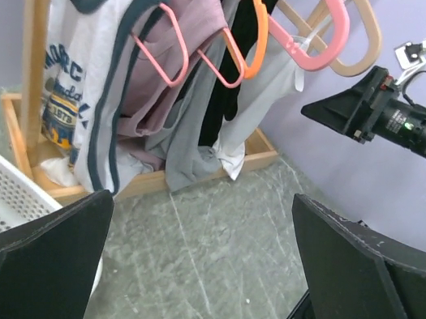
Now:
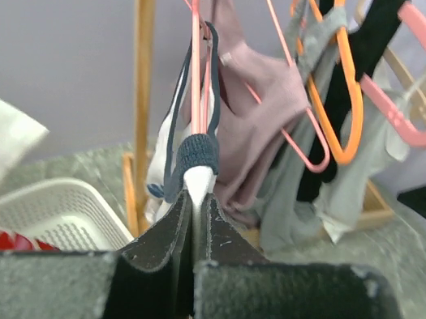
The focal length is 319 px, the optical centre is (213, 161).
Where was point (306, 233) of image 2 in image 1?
[208, 169]
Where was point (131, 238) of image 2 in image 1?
[28, 183]
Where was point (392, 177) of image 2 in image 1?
[275, 124]
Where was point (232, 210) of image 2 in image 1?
[137, 153]
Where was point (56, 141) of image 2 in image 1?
out of view
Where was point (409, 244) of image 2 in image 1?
[288, 179]
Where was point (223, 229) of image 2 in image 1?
on the gripper
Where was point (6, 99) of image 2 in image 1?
out of view
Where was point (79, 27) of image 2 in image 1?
out of view
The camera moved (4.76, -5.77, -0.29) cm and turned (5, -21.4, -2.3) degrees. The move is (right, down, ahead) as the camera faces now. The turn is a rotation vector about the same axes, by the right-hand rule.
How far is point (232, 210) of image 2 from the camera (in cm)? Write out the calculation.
Same point in image 1: (137, 153)
Lens distortion: small
Corrected for the turn = (137, 153) rotated by (-5, 21.4, 2.3) degrees = (258, 180)
Disparity in y = 180 − 210 = -30 px
Pixels from centre = 180 − 161 = 19 px
Depth = (focal length × move down − pixels from centre × move ahead) ÷ disparity = (319 × (-5.77) − 19 × (-0.29)) ÷ (-30) = (-1840.63 − (-5.51)) ÷ (-30) = -1835.12 ÷ (-30) = 61.2 cm
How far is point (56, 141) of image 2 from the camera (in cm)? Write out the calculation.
Same point in image 1: out of view, so can't triangulate
Depth ≈ 68.1 cm
